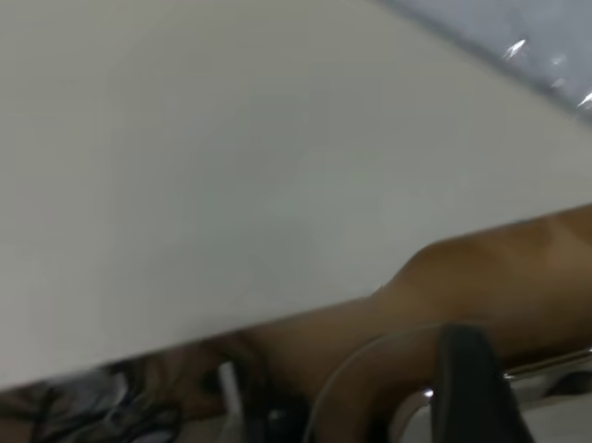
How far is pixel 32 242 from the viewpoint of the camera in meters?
0.46

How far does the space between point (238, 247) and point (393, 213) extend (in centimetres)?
10.6

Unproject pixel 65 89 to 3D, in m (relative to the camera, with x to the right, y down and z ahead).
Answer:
(-0.151, -0.087, 0.468)

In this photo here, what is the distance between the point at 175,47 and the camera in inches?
18.67

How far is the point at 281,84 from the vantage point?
47.5 centimetres

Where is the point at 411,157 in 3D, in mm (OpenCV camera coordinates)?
(79, -44, 474)

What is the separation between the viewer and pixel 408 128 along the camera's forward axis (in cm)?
47.6

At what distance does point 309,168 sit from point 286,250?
5.7 cm

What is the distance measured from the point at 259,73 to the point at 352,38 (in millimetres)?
69

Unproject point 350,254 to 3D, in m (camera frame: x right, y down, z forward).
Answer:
(0.037, 0.022, 0.466)

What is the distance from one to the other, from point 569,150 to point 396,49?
13.8cm

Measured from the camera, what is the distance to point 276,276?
0.46 m

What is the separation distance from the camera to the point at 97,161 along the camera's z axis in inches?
18.30

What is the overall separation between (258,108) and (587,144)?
228mm

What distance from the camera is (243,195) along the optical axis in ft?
1.53

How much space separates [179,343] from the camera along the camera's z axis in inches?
18.00

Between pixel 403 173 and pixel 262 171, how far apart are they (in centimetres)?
9.5

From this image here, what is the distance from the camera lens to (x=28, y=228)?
1.506ft
